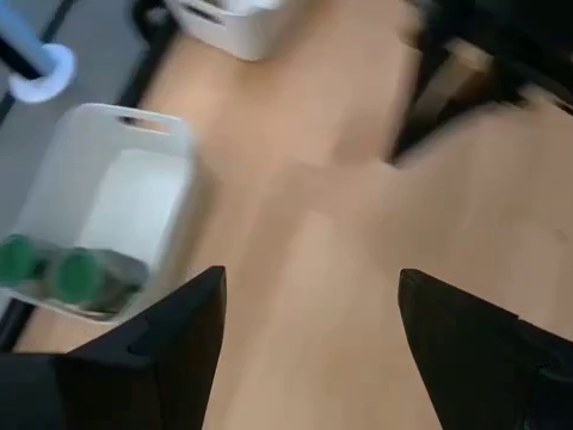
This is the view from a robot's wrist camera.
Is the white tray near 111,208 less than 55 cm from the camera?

yes

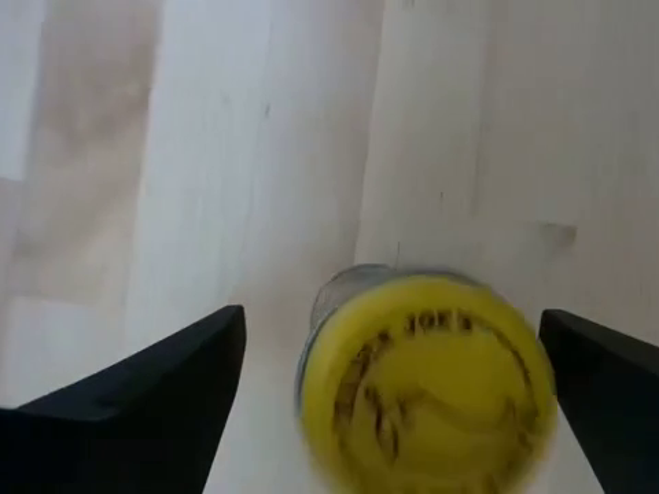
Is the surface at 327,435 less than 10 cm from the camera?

yes

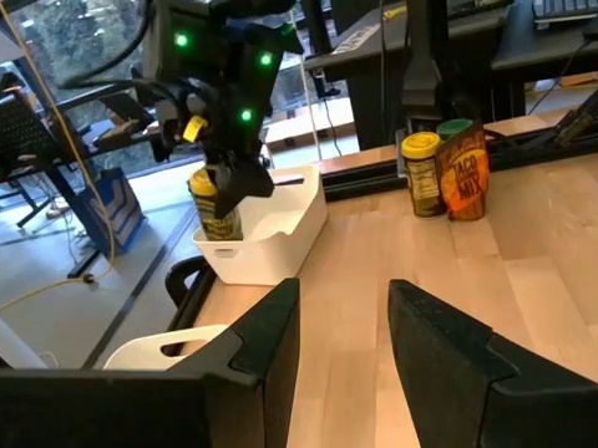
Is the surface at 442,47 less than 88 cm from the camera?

yes

